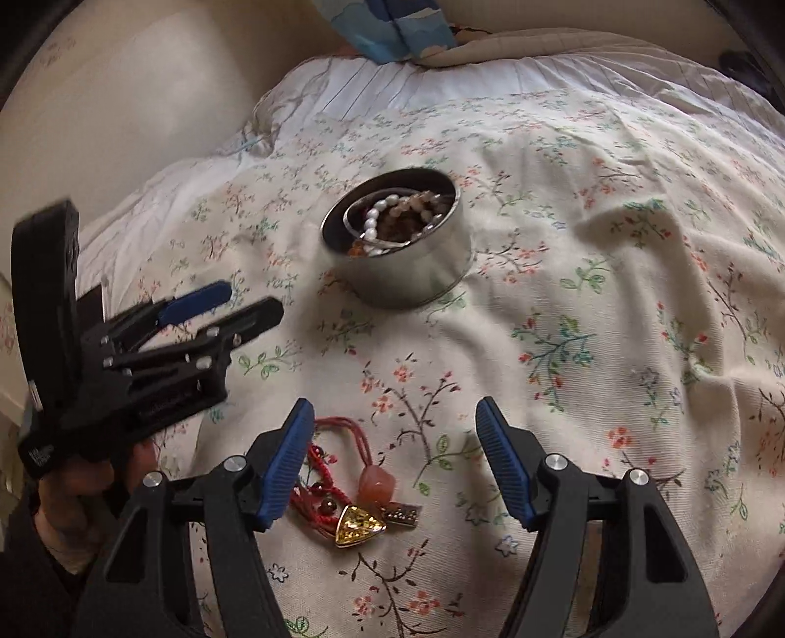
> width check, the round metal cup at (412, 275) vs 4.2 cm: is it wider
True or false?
True.
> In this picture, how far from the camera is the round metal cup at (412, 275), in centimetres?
17.4 cm.
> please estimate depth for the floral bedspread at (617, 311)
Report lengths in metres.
0.126 m.
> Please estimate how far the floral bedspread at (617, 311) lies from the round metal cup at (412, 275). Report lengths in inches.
4.6 in.
